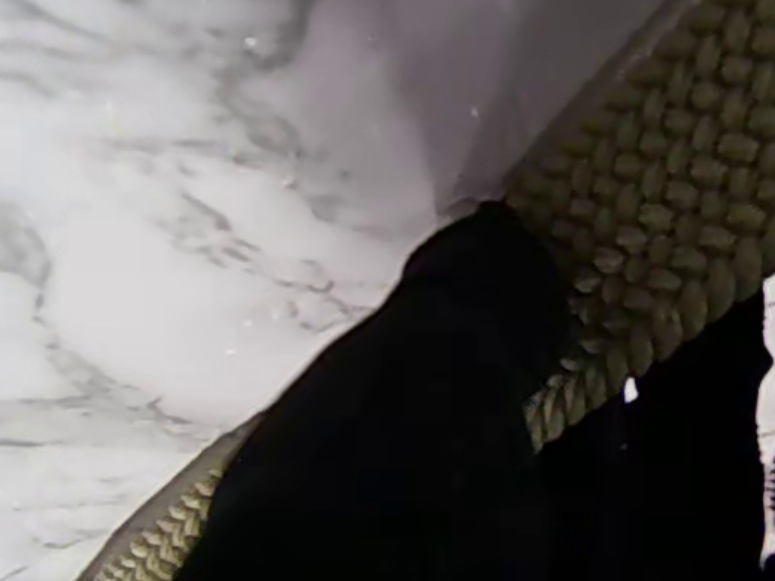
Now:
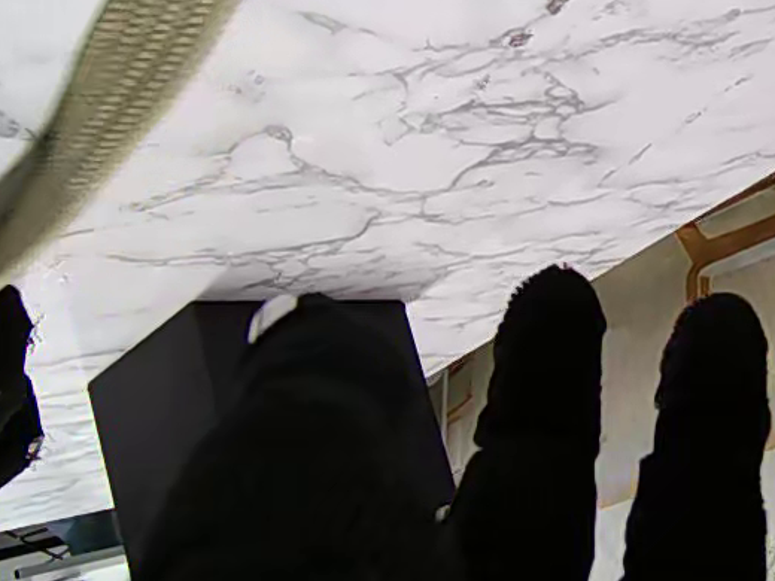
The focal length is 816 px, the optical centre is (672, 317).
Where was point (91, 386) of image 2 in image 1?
out of view
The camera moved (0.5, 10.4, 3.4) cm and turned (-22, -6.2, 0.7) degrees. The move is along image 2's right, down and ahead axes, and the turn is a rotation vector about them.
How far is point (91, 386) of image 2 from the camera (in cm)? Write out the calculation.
Match in image 1: out of view, so can't triangulate
Depth by eye: about 51.7 cm
